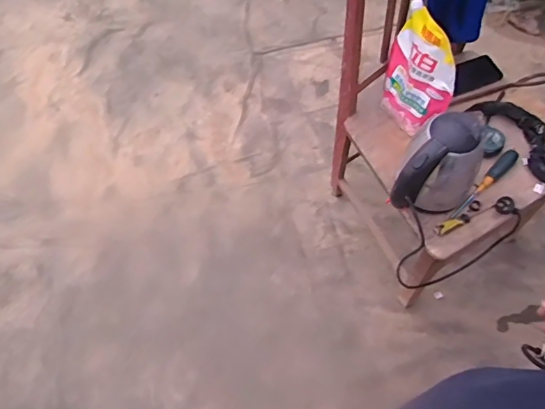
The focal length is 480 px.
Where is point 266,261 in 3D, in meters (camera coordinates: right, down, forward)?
(-0.019, 0.182, 1.520)

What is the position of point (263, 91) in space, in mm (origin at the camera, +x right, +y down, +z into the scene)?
(-33, -417, 1776)

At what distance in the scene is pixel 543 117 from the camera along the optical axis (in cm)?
109.9

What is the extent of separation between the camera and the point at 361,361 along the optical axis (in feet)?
4.206

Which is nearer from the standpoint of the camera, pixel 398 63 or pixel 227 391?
pixel 398 63

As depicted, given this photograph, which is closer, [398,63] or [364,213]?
[398,63]

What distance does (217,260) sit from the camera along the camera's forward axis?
1490 millimetres

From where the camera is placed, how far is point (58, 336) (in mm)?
1384

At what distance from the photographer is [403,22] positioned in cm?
103.0

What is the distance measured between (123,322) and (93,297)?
0.403 ft

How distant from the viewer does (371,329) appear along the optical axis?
4.418 ft

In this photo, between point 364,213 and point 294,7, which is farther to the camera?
point 294,7

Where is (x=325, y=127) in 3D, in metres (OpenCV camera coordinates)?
(0.185, -0.269, 1.679)

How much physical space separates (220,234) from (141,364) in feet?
1.480

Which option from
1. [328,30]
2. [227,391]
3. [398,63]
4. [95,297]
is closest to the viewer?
[398,63]

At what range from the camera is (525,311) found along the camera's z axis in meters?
1.356

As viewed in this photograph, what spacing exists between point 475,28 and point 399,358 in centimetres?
84.0

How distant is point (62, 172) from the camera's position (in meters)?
1.650

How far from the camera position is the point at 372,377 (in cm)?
126.4

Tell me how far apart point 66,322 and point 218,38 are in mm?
1142

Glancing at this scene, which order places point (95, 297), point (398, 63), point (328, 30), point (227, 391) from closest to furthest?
point (398, 63) < point (227, 391) < point (95, 297) < point (328, 30)

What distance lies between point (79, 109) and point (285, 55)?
2.565 ft

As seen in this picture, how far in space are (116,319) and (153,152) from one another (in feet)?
1.924
